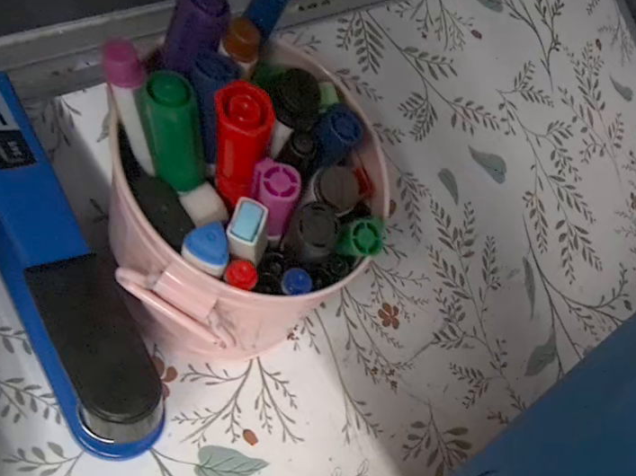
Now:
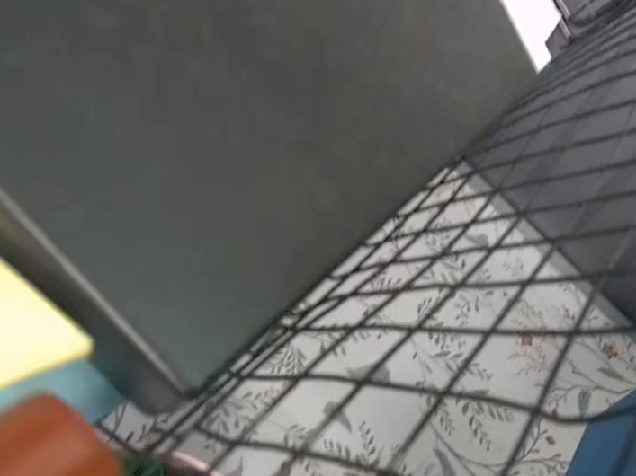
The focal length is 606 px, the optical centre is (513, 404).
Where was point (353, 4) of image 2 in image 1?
out of view
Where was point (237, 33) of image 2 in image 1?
out of view
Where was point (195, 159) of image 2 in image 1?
out of view
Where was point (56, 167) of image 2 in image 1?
out of view
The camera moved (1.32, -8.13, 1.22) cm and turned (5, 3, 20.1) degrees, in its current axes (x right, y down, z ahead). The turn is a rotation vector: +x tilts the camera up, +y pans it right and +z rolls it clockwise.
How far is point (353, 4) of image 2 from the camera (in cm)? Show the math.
Match in image 1: out of view, so can't triangulate
Estimated depth ≈ 12.1 cm
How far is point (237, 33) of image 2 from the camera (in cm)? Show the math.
Match in image 1: out of view, so can't triangulate
Estimated depth ≈ 10.0 cm
